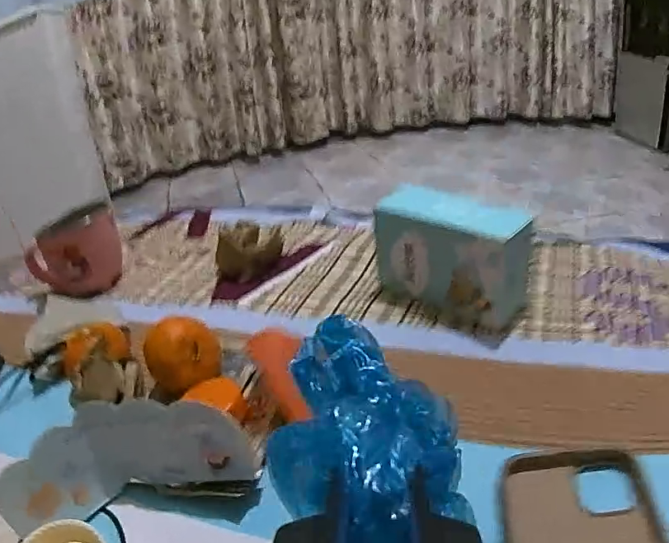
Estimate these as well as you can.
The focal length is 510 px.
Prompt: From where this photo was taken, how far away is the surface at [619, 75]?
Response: Approximately 2.42 m

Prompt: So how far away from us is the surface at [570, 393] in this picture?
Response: Approximately 0.27 m

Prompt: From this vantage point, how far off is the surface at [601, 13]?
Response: Approximately 2.34 m

